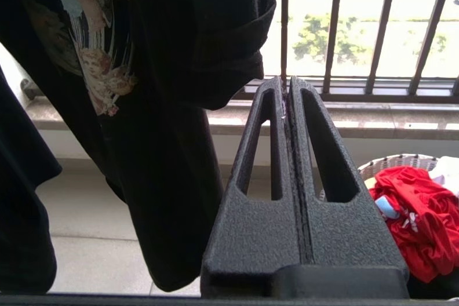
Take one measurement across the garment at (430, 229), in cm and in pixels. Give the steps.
Physical size: about 23.9 cm
Edges: (399, 167), (451, 271)
Apparent size = sqrt((451 - 399)^2 + (271 - 167)^2) = 116 px
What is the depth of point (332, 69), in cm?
111.6
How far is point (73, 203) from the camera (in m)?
1.250
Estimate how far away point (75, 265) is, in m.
1.102
